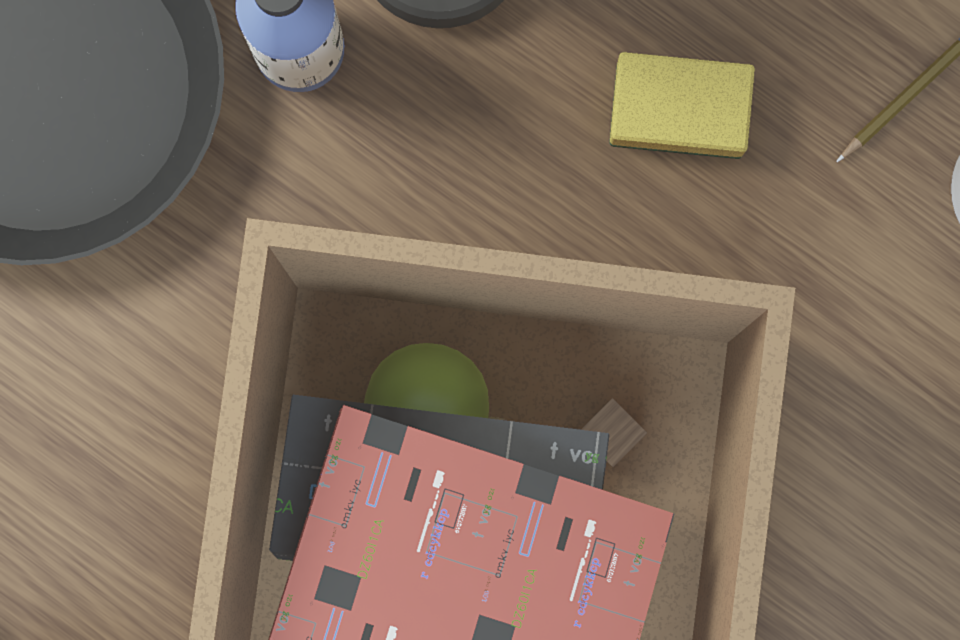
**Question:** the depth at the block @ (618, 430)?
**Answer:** 1.49 m

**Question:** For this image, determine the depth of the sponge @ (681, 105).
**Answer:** 1.51 m

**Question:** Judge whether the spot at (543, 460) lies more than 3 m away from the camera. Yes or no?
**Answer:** No

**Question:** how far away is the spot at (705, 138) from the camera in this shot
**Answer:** 1.51 m

